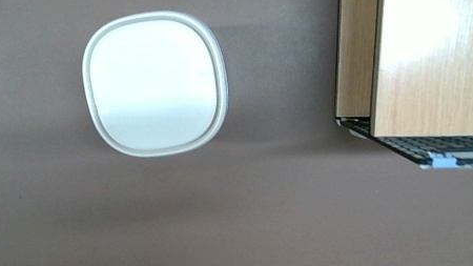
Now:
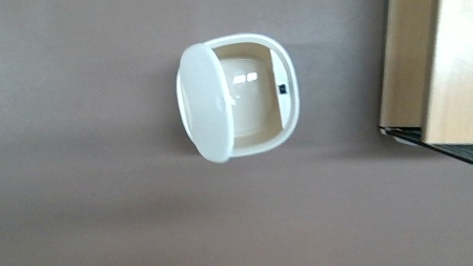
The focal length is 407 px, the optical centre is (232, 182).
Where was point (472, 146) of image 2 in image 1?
[428, 139]
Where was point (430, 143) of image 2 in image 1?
[379, 136]
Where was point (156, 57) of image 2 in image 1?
[79, 41]
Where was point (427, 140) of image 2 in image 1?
[375, 133]
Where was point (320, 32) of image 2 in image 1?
[264, 8]
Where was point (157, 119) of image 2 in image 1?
[84, 111]
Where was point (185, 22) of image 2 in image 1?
[110, 0]
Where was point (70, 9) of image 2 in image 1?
out of view
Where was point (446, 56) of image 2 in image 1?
[394, 31]
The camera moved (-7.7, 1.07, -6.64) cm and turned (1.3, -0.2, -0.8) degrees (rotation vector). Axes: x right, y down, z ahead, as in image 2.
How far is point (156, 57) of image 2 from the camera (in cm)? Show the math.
Match in image 1: (79, 41)
Lens distortion: small
With the camera's turn undone = (79, 41) rotated by (-1.3, 0.2, 0.8) degrees = (84, 49)
Disparity in x = 84 - 156 = -72 px
Pixels from centre = 84 - 232 = -148 px
Depth = (focal length × move right - pixels from centre × move ahead) / disparity = (407 × (-7.7) - (-148) × (-6.64)) / (-72) = (-3133.9 - 982.72) / (-72) = -4116.62 / (-72) = 57.2 cm
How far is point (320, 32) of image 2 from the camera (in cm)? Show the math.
Match in image 1: (264, 8)
Lens distortion: small
With the camera's turn undone = (264, 8) rotated by (-1.3, 0.2, 0.8) degrees = (267, 19)
Disparity in x = 267 - 320 = -53 px
Pixels from centre = 267 - 232 = 35 px
Depth = (focal length × move right - pixels from centre × move ahead) / disparity = (407 × (-7.7) - 35 × (-6.64)) / (-53) = (-3133.9 - (-232.4)) / (-53) = -2901.5 / (-53) = 54.7 cm
